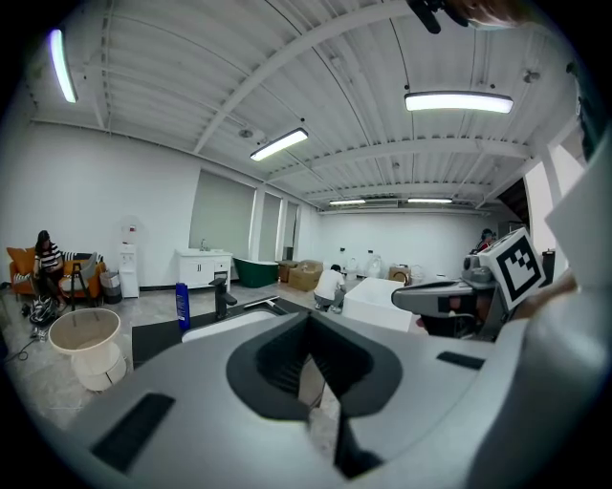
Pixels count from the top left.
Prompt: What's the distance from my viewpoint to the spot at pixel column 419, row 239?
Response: 4.06 m

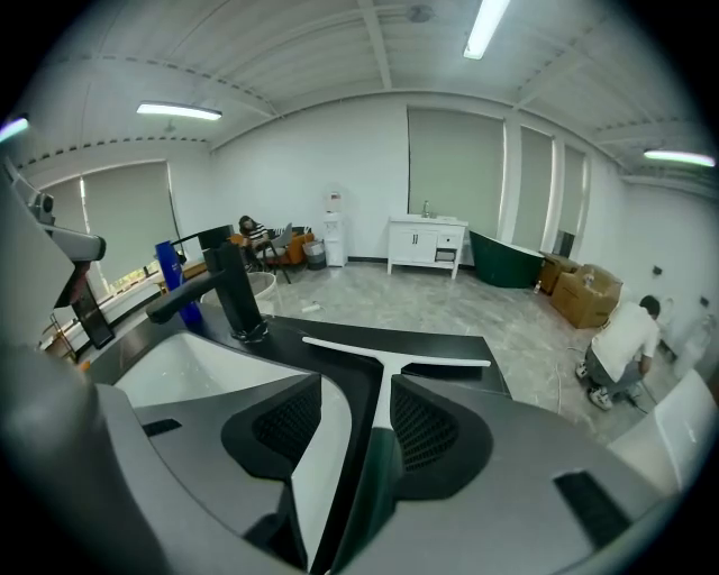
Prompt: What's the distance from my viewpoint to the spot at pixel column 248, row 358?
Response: 0.23 m

